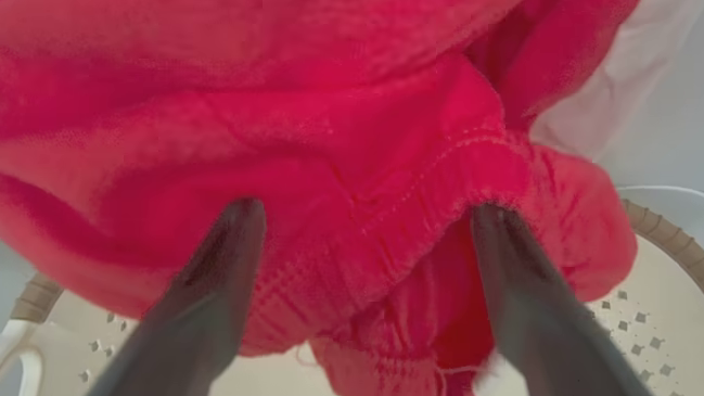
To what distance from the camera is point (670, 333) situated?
22.4cm

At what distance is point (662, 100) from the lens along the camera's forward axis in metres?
0.209

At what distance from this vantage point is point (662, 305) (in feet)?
0.744

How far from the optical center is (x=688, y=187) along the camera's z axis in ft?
0.902
